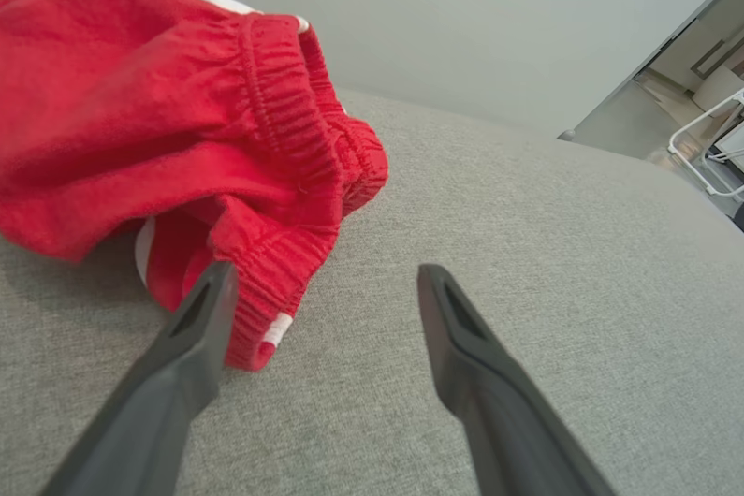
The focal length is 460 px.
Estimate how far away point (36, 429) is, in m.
0.139
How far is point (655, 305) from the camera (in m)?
0.348
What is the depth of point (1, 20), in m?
0.166
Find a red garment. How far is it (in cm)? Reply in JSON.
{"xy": [133, 104], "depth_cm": 12.5}
